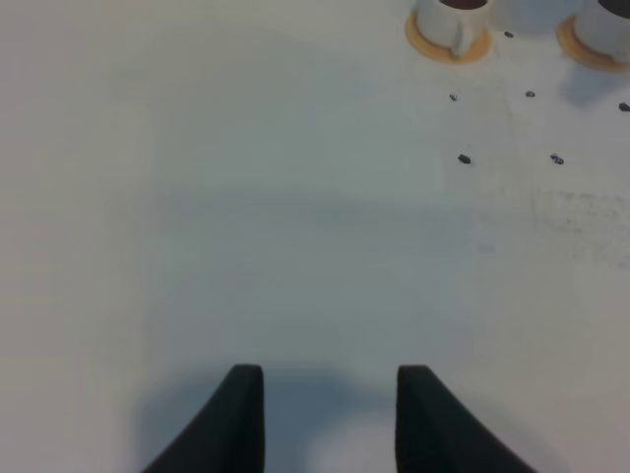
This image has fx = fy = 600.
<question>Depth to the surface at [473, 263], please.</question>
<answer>0.384 m.</answer>
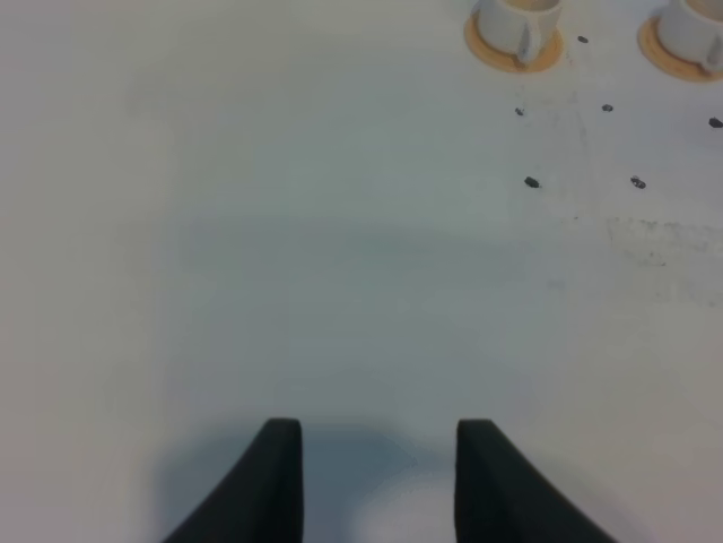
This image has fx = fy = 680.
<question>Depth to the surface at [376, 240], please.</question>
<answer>0.413 m.</answer>
